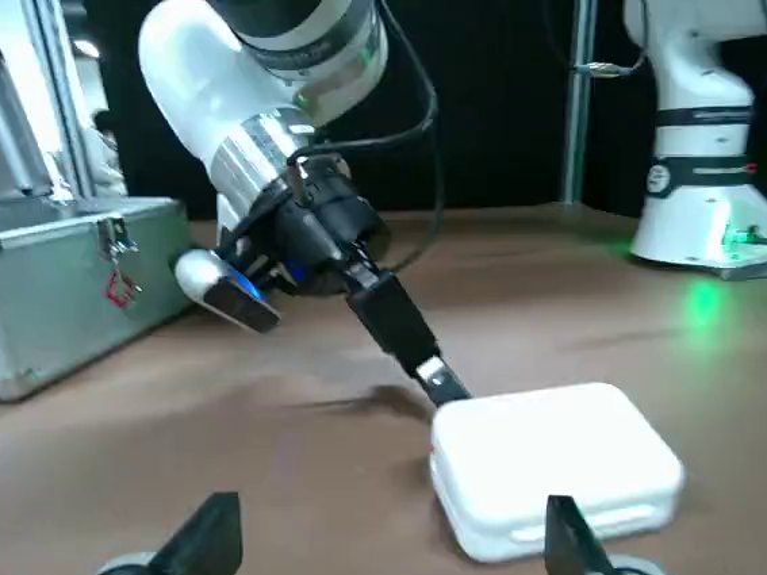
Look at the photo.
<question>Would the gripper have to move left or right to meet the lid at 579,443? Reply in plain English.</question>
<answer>Looks like right.</answer>
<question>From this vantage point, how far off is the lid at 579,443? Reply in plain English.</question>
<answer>25.3 centimetres, roughly.</answer>
